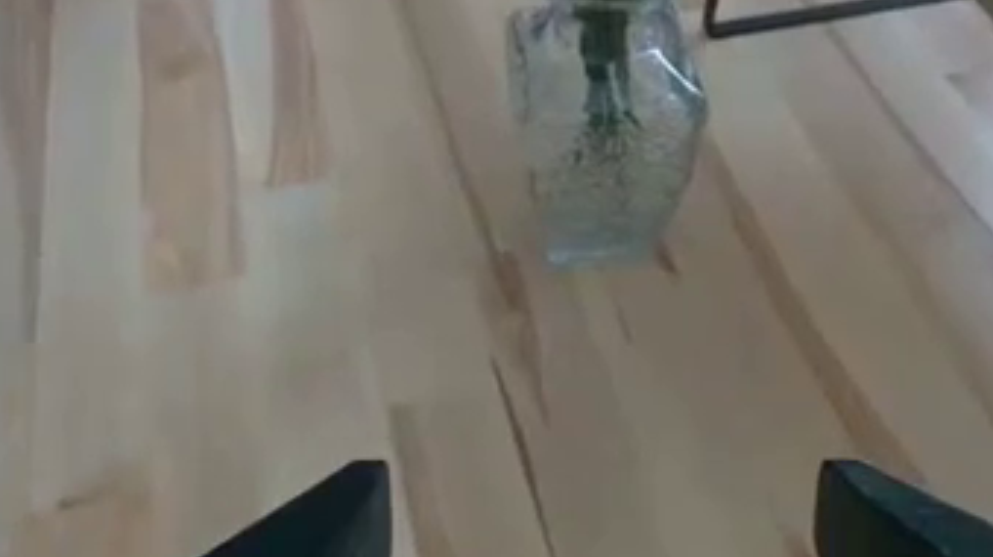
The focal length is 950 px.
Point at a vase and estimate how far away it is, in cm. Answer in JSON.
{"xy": [604, 74], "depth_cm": 32.3}
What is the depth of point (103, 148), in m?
0.446
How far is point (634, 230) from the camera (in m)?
0.382
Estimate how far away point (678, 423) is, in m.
0.358
